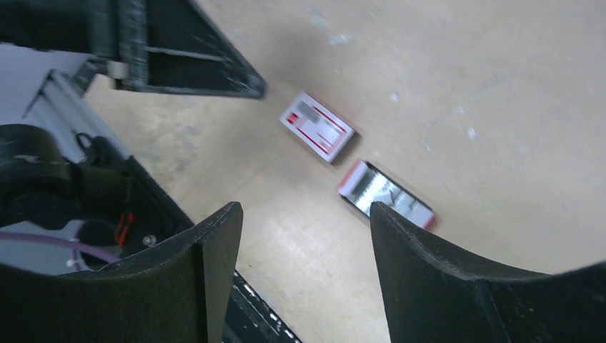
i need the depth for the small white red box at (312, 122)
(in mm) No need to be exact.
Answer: 288 millimetres
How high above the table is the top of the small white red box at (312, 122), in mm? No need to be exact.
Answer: 16 millimetres
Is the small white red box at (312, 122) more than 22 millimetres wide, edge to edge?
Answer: yes
